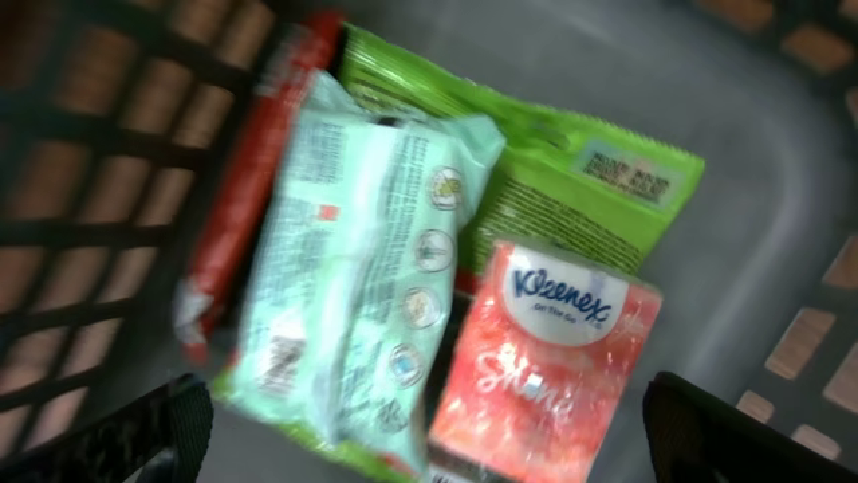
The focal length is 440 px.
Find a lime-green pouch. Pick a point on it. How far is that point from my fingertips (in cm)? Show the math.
Where the fingertips would meet: pixel (425, 396), depth ≈ 9.5 cm
Lime-green pouch: pixel (591, 188), depth ≈ 16.3 cm
Forward = object depth − fingertip depth = 16.3 − 9.5 = 6.8 cm
Right of the fingertips ≈ 6.2 cm
Down from the fingertips ≈ -5.4 cm
Distance = √(forward² + right² + down²) = √(6.8² + 6.2² + (-5.4)²) = 10.7 cm
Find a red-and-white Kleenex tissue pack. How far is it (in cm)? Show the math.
Pixel: (561, 317)
Opposite edges: (459, 343), (615, 404)
Size in the image = √((615 − 459)² + (404 − 343)²) = 168 px
Real size ≈ 5.0 cm
Depth = focal length × real size / size in the image = 440 × 5.0 / 168 = 13.1 cm
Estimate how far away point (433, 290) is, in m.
0.140
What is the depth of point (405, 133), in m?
0.140
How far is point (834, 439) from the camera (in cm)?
12.9
